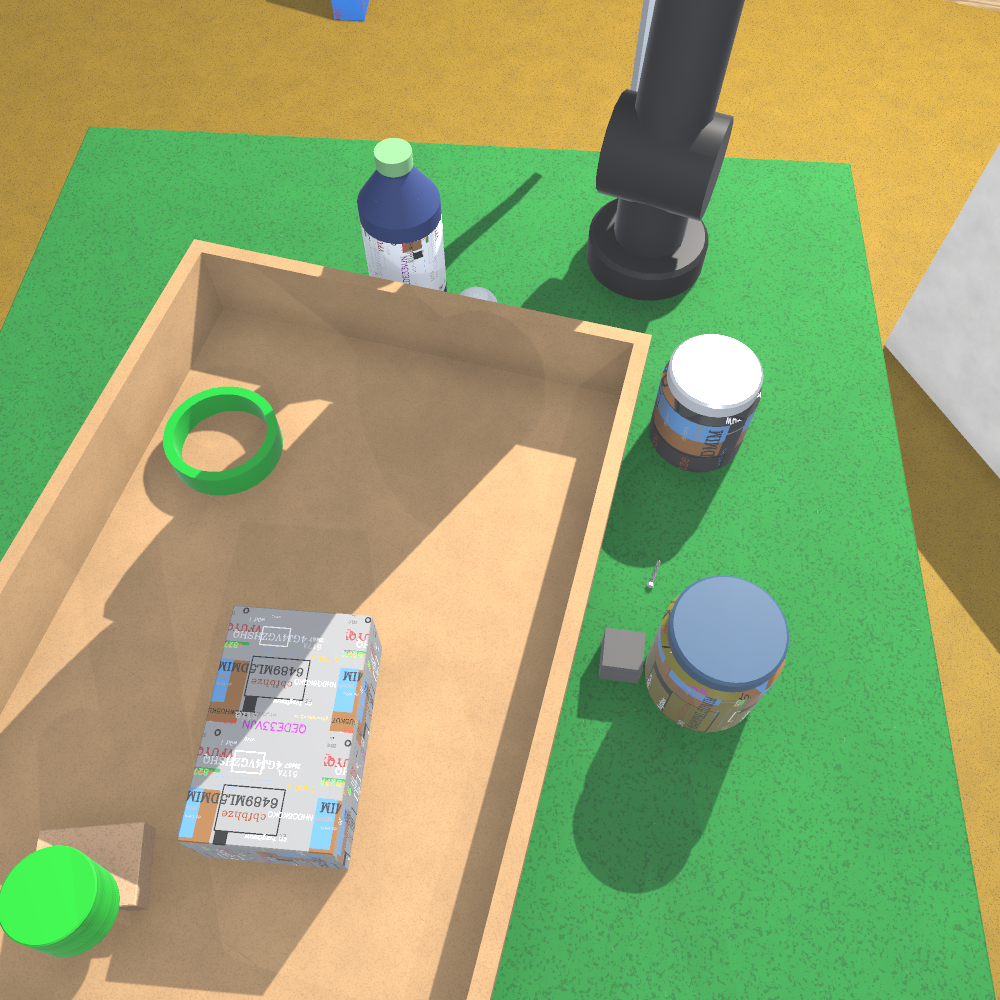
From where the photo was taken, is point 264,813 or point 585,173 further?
point 585,173

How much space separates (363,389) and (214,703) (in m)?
0.31

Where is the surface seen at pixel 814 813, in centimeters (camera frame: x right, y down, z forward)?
(21.5, 21.5, 62.6)

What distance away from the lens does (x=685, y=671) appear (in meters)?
0.58

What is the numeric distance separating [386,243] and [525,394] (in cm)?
17.2

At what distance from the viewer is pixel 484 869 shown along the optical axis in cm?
60.5

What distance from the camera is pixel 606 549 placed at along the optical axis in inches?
28.54

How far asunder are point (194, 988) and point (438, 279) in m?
0.57

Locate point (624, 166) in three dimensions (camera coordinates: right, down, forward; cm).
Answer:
(10.2, -27.3, 74.8)

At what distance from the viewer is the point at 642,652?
0.65 m

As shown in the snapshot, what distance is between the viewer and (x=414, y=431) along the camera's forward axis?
77.6 centimetres

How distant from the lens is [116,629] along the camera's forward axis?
2.256ft

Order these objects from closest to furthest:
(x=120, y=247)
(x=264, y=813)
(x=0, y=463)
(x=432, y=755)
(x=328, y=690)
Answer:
(x=264, y=813) < (x=328, y=690) < (x=432, y=755) < (x=0, y=463) < (x=120, y=247)

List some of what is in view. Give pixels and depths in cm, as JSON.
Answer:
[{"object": "box", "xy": [285, 739], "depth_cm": 58.2}]

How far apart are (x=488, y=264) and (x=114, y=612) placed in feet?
1.50

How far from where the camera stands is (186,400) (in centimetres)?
76.2

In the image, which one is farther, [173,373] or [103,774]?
[173,373]

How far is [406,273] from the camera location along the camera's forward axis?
0.79 meters
